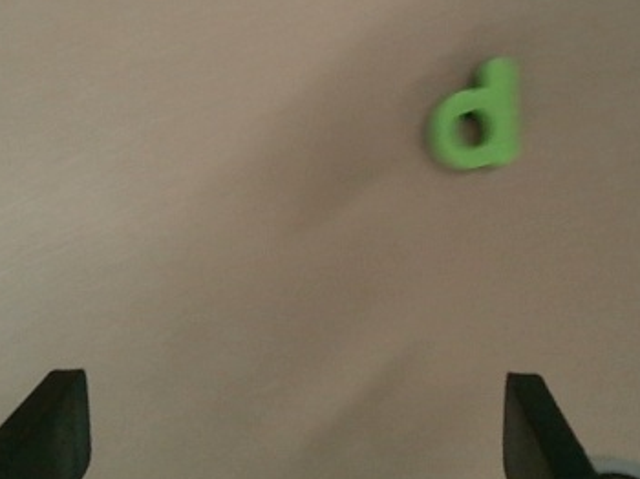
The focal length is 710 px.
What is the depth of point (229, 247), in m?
0.23
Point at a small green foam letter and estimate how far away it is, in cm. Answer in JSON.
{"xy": [490, 101], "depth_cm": 21.2}
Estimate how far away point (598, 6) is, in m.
0.22
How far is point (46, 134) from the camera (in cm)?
22.0
